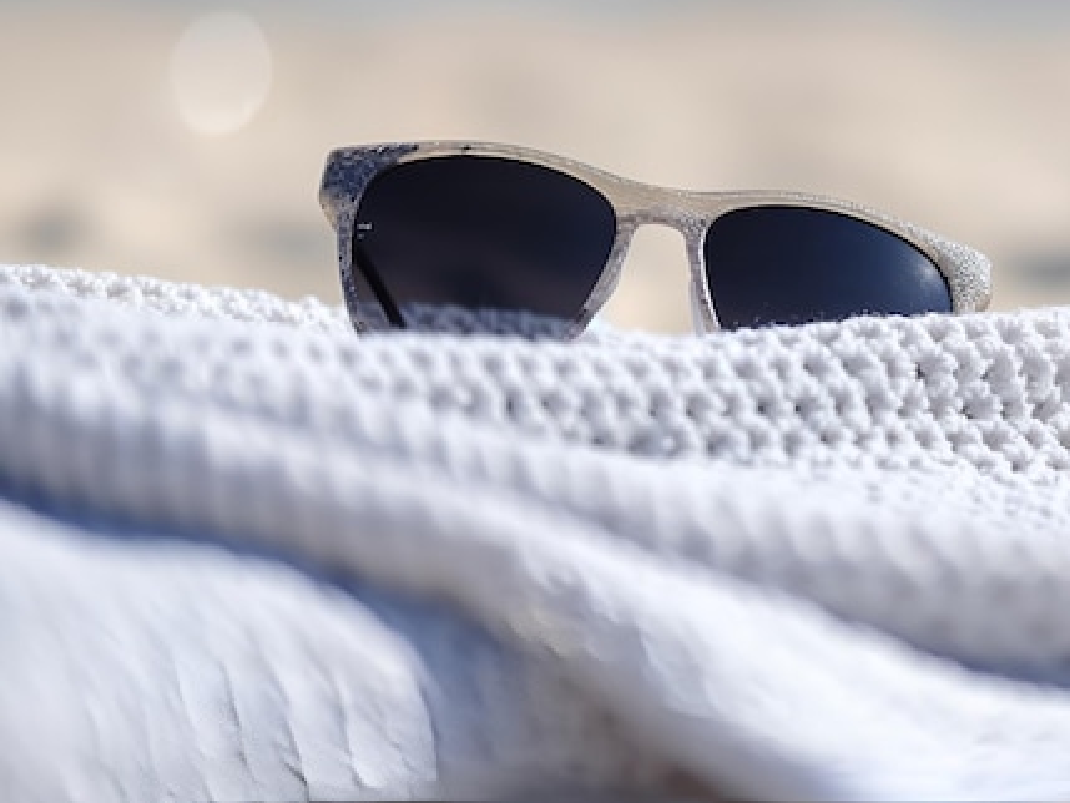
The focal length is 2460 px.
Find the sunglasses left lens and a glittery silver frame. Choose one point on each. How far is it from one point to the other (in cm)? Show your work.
Sunglasses left lens: pixel (480, 245), depth ≈ 50.3 cm
Glittery silver frame: pixel (629, 218), depth ≈ 50.9 cm
Difference across the image ≈ 3.1 cm
Depth difference = 50.9 - 50.3 = 0.6 cm
Straight-line distance = √(difference across the image² + depth difference²) = √(3.1² + 0.6²) = 3.2 cm
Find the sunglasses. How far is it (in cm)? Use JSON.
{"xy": [584, 233], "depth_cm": 50.7}
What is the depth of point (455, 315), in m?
0.501
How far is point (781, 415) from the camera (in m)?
0.378
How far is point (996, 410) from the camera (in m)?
0.393
